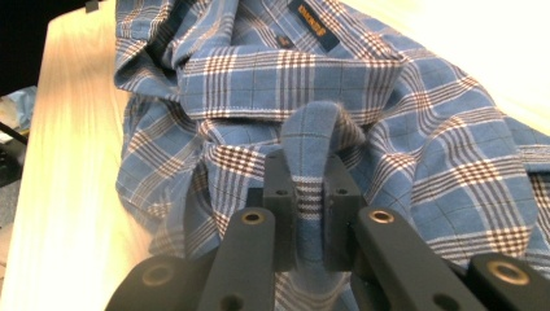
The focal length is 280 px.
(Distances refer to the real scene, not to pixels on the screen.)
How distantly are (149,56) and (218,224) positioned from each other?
0.181m

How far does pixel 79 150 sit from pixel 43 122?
0.078 meters

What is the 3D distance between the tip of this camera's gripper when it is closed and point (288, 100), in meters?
0.060

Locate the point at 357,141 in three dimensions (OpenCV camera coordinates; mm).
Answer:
(46, -7, 156)

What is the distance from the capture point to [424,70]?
190 mm

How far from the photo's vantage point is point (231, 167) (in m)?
0.128

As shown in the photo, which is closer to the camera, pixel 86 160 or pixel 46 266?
pixel 46 266

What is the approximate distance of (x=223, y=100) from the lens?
0.165 m

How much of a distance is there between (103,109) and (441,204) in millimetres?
297

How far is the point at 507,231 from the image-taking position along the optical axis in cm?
10.2

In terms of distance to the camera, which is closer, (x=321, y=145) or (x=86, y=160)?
(x=321, y=145)

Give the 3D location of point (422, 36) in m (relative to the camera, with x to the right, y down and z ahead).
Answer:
(0.141, -0.113, 0.268)

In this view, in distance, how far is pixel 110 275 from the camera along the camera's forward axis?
0.555 feet

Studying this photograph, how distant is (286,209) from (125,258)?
14.5 centimetres

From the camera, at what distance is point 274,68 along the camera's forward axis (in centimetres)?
15.3

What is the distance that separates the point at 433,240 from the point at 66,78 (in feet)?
1.311

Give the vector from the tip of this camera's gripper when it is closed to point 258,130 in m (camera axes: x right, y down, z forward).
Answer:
(-0.018, -0.021, 0.051)

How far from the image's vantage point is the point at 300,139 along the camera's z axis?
0.110m

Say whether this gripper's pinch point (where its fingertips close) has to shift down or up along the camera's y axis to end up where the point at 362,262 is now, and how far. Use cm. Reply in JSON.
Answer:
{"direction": "down", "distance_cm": 2.1}

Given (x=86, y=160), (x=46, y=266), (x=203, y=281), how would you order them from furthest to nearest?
(x=86, y=160), (x=46, y=266), (x=203, y=281)

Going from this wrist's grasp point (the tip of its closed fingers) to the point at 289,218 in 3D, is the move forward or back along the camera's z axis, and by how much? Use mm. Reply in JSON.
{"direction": "back", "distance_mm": 33}

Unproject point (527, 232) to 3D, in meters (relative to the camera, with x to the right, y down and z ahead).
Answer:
(0.092, 0.028, 0.102)

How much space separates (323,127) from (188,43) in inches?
5.59

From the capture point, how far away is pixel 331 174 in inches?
3.64

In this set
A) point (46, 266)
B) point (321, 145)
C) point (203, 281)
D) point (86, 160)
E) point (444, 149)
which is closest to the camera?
point (203, 281)

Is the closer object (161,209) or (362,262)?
(362,262)

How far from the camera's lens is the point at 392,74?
6.53 inches
